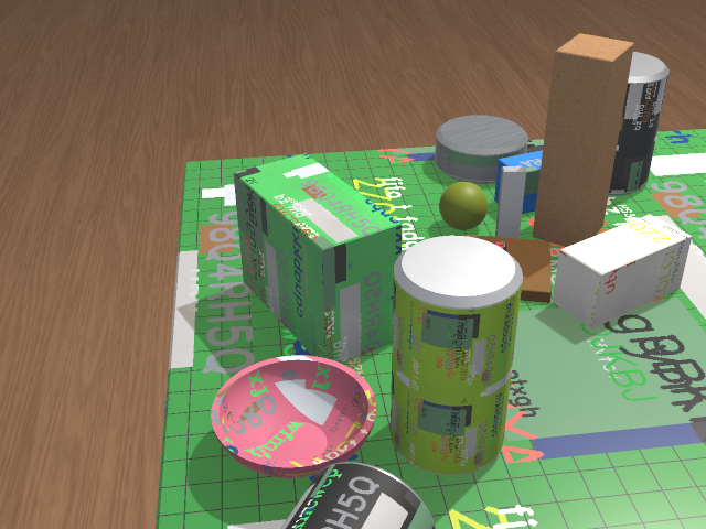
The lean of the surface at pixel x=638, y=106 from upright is 0°.
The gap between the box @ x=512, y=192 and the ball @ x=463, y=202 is 1.1 cm.
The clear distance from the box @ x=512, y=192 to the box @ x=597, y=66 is 1.3 cm.
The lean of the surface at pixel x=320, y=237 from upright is 89°.
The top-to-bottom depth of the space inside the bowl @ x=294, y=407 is 2.8 cm.
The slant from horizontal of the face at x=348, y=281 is 90°.
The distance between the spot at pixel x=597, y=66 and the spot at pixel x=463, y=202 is 14.7 cm.
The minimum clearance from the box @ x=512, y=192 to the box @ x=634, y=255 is 7.6 cm.
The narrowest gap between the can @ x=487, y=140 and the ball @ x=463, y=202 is 5.8 cm.
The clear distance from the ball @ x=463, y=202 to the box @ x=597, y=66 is 3.8 cm.
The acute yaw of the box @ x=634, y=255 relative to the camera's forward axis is 57°.
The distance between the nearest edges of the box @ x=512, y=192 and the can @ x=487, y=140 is 9.2 cm.
